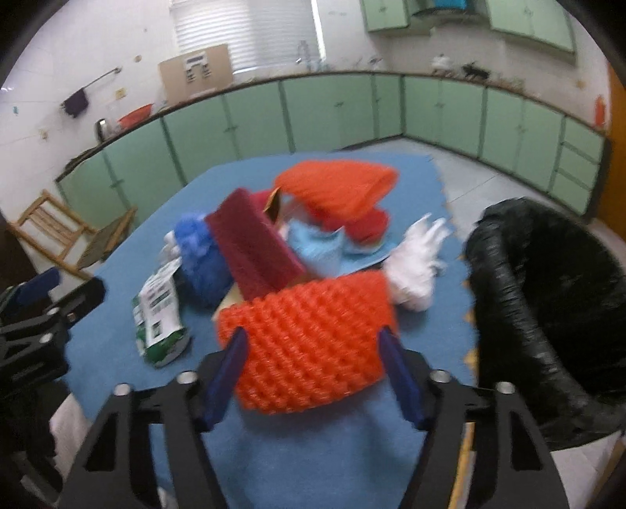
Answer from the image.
Looking through the camera, the point at (392, 426) is about 12cm away.
The point at (252, 210) sits 17cm from the camera.
The camera depth at the point at (439, 396) is 6cm.
Measured from the camera, the point at (247, 87) is 129cm away.
